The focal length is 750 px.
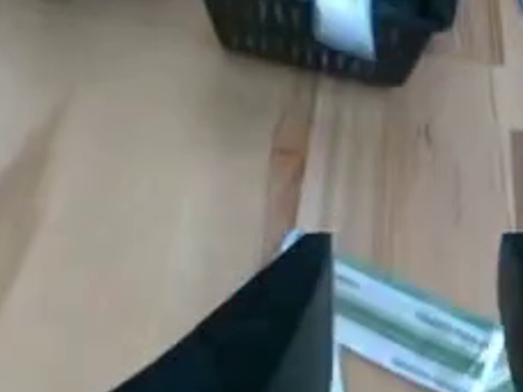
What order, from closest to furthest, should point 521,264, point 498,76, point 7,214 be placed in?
point 521,264 < point 7,214 < point 498,76

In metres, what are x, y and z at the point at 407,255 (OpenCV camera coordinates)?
(0.057, 0.023, 0.285)

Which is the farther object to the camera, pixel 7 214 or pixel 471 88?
pixel 471 88

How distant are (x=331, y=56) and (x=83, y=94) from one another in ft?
0.356

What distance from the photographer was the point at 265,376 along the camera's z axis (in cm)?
6.6

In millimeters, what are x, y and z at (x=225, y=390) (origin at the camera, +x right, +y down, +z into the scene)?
(-3, 16, 64)

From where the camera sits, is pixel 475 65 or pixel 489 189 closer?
pixel 489 189

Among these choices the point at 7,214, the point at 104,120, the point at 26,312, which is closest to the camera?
the point at 26,312

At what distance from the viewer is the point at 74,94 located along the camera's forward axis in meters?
0.330

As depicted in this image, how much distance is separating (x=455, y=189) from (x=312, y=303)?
0.766 ft

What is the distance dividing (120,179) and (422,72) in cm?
14.7

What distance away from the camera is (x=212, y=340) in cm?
7.4

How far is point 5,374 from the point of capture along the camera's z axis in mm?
258

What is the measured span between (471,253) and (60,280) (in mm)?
153

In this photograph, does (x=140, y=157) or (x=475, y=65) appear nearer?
(x=140, y=157)

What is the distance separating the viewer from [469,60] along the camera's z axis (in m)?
0.349

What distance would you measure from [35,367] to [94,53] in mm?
148

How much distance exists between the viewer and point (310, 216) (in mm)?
296

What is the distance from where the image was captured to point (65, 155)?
1.020 feet

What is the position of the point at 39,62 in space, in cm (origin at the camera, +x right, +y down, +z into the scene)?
(-9.7, -6.0, 34.0)

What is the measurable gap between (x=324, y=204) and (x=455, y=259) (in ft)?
0.183

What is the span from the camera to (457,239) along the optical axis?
29.0 cm

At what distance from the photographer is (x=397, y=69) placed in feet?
1.039
